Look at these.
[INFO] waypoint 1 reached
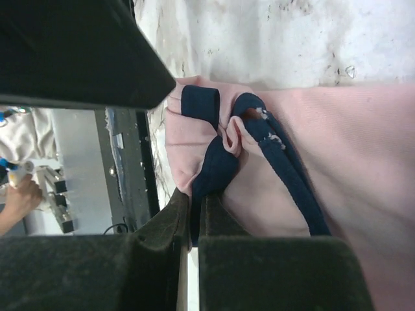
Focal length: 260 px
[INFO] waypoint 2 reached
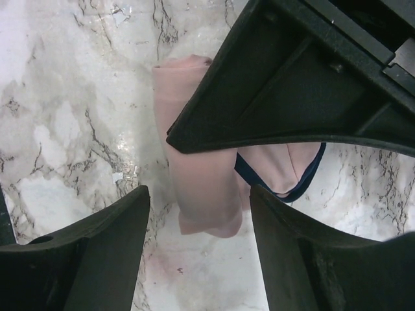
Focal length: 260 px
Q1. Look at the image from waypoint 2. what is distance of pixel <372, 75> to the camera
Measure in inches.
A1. 3

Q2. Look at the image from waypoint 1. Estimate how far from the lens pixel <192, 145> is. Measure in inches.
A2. 5

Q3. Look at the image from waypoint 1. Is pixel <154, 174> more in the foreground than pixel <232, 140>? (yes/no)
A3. No.

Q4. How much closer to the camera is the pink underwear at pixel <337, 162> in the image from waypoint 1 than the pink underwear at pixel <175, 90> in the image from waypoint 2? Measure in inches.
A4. 2

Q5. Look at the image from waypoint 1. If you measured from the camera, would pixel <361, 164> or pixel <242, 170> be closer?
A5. pixel <361, 164>

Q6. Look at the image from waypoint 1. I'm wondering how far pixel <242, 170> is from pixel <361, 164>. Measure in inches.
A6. 2

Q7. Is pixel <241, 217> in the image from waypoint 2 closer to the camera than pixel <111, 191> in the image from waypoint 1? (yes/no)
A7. Yes.

